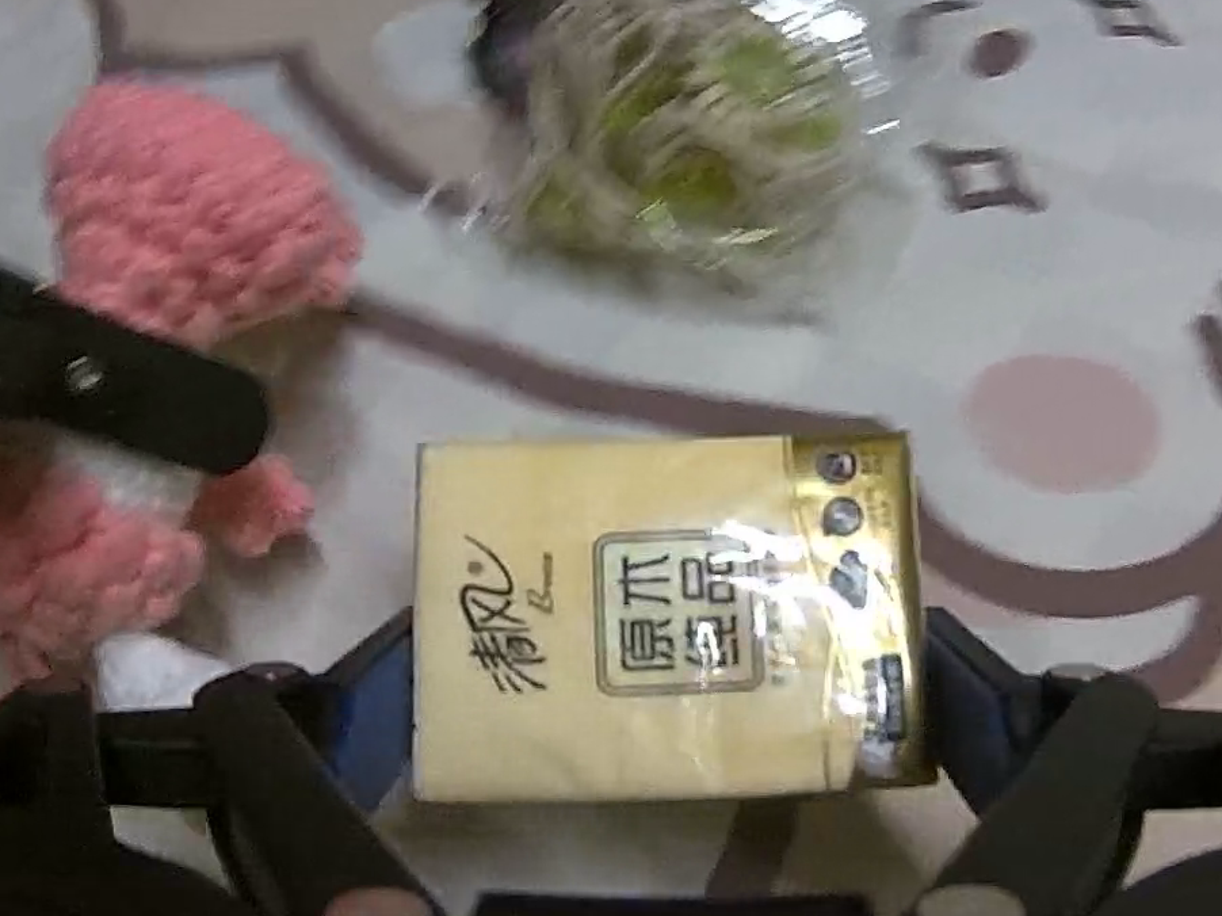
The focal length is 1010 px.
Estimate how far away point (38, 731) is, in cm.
7.2
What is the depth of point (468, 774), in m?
0.112
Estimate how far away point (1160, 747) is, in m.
0.079
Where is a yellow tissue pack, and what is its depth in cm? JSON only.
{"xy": [661, 615], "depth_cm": 12.0}
